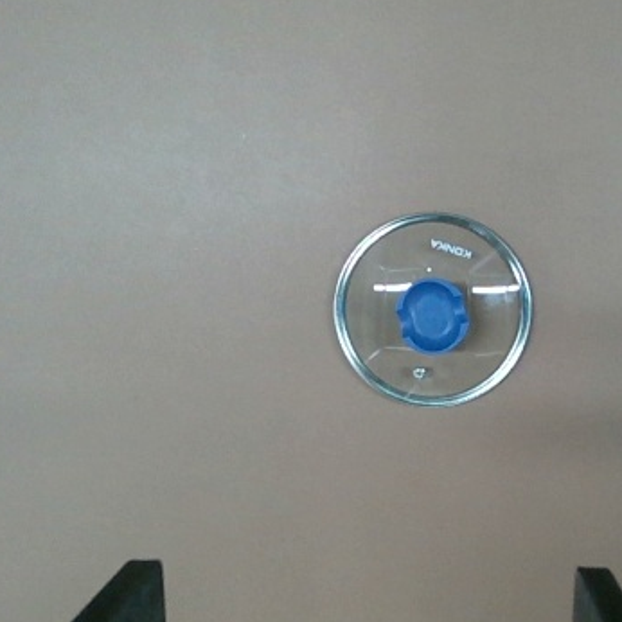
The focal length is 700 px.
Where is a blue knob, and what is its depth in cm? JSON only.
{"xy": [430, 310], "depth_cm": 56.3}
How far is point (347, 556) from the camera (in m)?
0.66
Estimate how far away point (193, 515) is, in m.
0.65
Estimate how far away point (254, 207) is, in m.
0.61
